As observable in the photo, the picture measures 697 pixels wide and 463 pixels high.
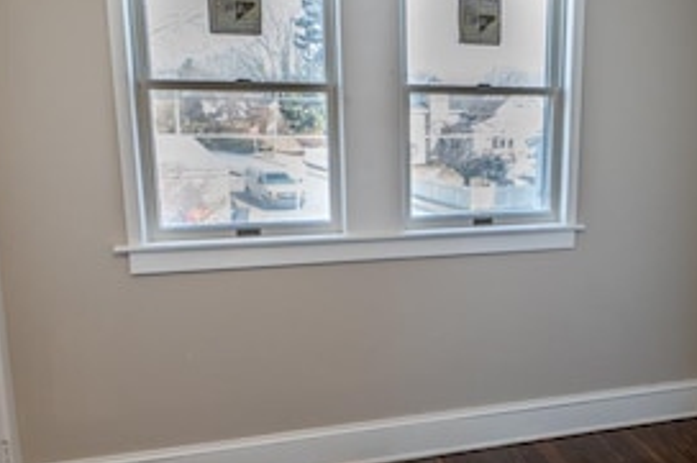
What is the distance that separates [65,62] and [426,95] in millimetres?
1355

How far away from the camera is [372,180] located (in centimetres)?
275

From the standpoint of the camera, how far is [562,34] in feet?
9.22

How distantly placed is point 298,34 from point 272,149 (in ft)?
1.55

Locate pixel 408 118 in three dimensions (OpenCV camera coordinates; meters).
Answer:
(0.28, -0.48, 2.75)

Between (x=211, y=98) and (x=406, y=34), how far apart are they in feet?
2.71

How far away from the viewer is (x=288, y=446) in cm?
284

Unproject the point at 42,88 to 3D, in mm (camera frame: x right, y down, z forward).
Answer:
(-1049, -511, 2557)

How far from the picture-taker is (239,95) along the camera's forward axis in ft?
8.84

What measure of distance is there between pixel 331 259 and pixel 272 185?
39 cm

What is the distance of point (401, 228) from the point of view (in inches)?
111

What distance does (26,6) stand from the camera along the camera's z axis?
251 centimetres

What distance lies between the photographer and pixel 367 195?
276 cm

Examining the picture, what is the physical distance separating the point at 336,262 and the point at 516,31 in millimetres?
1304

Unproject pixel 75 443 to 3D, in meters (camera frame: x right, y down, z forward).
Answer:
(-1.02, 0.83, 2.74)

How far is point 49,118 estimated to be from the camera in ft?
8.44

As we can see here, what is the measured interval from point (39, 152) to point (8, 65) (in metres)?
0.31

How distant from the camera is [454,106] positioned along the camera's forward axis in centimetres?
281
